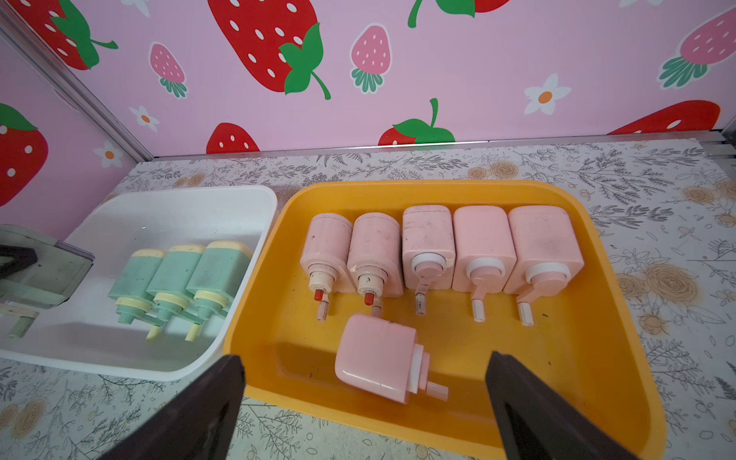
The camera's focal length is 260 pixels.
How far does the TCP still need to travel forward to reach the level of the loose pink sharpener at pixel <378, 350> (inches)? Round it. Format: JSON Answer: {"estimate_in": 3}
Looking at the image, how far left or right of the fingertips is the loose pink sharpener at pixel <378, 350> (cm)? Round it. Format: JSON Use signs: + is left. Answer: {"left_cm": -1}
